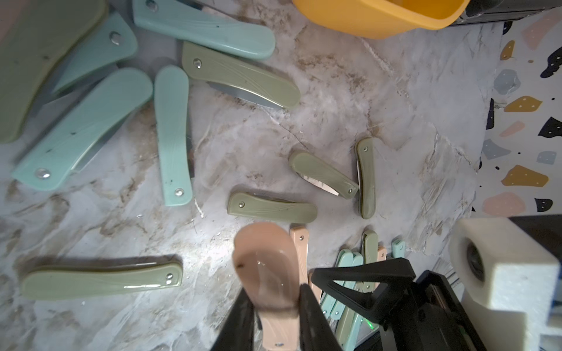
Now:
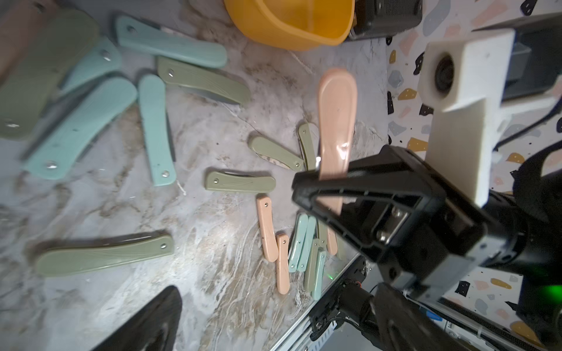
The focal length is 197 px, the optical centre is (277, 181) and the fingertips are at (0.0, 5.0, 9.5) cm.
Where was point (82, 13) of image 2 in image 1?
out of view
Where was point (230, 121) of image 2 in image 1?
[269, 130]
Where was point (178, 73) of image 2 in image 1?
[206, 65]
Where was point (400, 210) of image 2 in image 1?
out of view
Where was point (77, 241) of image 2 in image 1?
[73, 260]
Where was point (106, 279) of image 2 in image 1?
[103, 304]
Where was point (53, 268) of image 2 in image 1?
[42, 291]
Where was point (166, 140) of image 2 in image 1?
[184, 150]
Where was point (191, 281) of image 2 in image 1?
[200, 315]
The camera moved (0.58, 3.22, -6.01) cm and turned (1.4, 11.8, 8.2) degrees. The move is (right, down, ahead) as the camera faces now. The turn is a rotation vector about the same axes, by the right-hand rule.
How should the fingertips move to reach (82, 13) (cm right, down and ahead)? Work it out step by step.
In image 1: out of view, so can't triangulate
Estimated depth ≈ 14.2 cm
Right of the camera ≈ -14.0 cm
Down from the camera ≈ -11.4 cm
Offset = (right, down, depth) - fingertips = (-14.0, -11.4, 14.2) - (0.0, 5.0, 9.5) = (-14.0, -16.4, 4.7) cm
Is that point where the fingertips would close? no
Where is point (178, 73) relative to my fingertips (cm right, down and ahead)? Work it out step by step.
In image 1: (206, 65)
Lens distortion: small
With the camera's turn undone = (206, 65) rotated by (-1.4, -11.8, -8.2) degrees = (139, 74)
Disparity in x = 139 - 178 = -39 px
Pixels from centre = 139 - 277 = -138 px
Depth = (focal length · move right - pixels from centre · move ahead) / disparity = (197 · 0.58 - (-138) · (-6.01)) / (-39) = (114.26 - 829.38) / (-39) = -715.12 / (-39) = 18.3 cm
Right of the camera ≈ -9.2 cm
Down from the camera ≈ -9.4 cm
Offset = (right, down, depth) - fingertips = (-9.2, -9.4, 18.3) - (0.0, 5.0, 9.5) = (-9.2, -14.4, 8.8) cm
Is that point where the fingertips would close? no
